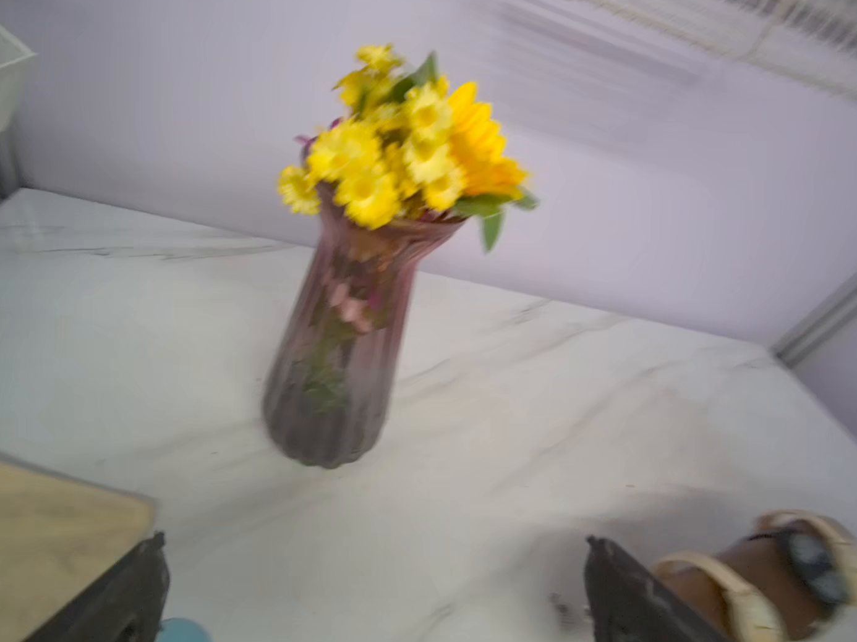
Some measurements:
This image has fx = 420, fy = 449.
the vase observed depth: 27.9 cm
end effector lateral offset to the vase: left by 3.6 cm
